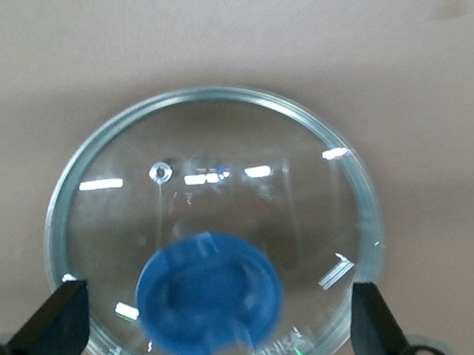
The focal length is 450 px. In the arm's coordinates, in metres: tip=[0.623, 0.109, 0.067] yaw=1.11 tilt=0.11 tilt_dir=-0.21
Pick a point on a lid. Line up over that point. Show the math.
Lid: at (214, 214)
Spot straight below the gripper: (226, 213)
Gap right in the picture ≈ -0.007 m
Gap up in the picture ≈ 0.000 m
Picture right, in the arm's axes = (cos(yaw), sin(yaw)) = (cos(1.11), sin(1.11)) = (0.445, 0.896)
Picture up, in the arm's axes = (-sin(yaw), cos(yaw)) = (-0.896, 0.445)
Move = gap right * picture right + gap up * picture up = -0.007 * (0.445, 0.896) + 0.000 * (-0.896, 0.445) = (-0.003, -0.006) m
Target = tip + move = (0.623, 0.109) + (-0.003, -0.006) = (0.620, 0.103) m
Length of the move = sqrt((-0.003)^2 + (-0.006)^2) = 0.007 m
Lined up before the move (within 0.02 m)? 0.007 < 0.02, so yes
